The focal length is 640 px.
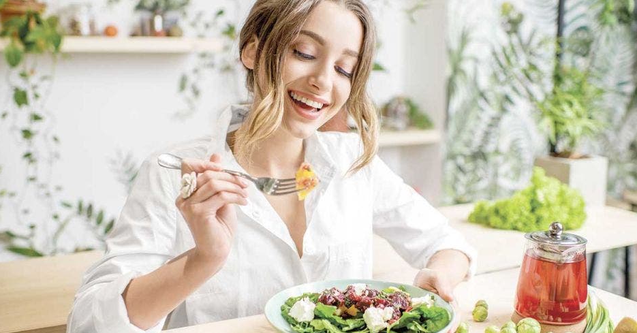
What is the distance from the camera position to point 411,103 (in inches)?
178

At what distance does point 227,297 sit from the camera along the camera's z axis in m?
1.55

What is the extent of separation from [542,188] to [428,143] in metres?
2.18

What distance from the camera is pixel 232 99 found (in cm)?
407

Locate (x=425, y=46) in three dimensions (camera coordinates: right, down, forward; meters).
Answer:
(0.74, -0.83, 4.43)

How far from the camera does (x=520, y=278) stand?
1.35 m

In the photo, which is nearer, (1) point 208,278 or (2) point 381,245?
(1) point 208,278

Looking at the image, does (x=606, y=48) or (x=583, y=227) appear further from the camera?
(x=606, y=48)

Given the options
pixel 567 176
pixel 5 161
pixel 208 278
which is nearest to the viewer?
pixel 208 278

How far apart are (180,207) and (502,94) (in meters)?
3.40

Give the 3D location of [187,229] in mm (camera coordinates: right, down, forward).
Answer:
(-306, 148, 1497)

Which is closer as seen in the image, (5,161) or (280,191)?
(280,191)

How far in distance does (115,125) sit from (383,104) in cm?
182

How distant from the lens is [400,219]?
177 centimetres

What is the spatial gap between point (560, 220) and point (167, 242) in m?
1.49

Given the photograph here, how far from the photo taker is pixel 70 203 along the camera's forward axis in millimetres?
3739

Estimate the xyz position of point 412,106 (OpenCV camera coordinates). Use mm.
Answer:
(662, -422, 4516)

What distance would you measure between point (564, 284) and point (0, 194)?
10.4 ft

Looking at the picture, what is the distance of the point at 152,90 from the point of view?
3867mm

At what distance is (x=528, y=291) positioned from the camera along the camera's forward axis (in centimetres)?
132

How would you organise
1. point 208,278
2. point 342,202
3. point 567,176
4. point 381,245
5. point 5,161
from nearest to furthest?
point 208,278, point 342,202, point 381,245, point 567,176, point 5,161

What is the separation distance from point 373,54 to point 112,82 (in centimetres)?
259

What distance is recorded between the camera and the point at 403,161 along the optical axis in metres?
4.70
